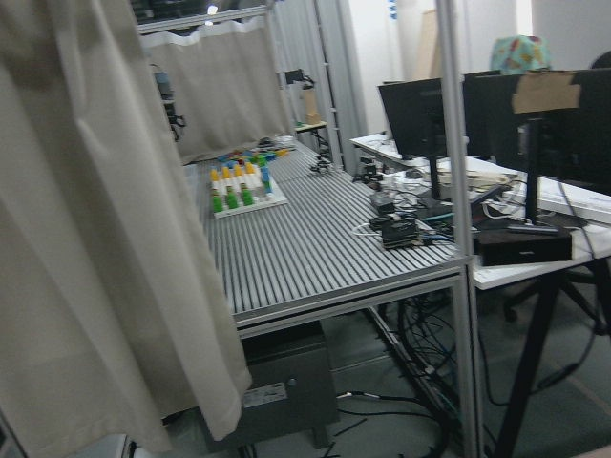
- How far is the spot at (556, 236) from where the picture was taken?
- Roughly 110.5 cm
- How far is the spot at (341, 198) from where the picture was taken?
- Roughly 165.7 cm
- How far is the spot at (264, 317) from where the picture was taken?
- Roughly 97.8 cm
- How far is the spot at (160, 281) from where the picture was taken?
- Roughly 68.1 cm
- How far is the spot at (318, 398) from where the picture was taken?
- Roughly 113.6 cm
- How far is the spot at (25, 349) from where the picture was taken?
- Roughly 69.9 cm
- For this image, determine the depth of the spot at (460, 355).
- Roughly 114.9 cm
